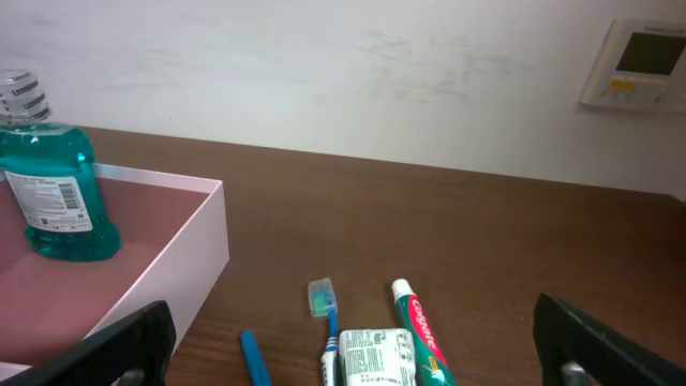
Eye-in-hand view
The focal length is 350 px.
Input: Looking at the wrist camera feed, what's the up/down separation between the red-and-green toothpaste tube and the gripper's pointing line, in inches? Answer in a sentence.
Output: Move 5.9 inches down.
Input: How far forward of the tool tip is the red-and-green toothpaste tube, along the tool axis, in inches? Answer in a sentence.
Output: It's 4.8 inches.
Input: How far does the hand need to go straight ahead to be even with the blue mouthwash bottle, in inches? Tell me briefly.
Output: Looks like 7.5 inches.
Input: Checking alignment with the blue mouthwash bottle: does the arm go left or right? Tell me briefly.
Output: Easy: left.
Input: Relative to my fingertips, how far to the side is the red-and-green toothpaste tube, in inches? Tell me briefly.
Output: 2.6 inches right, approximately.
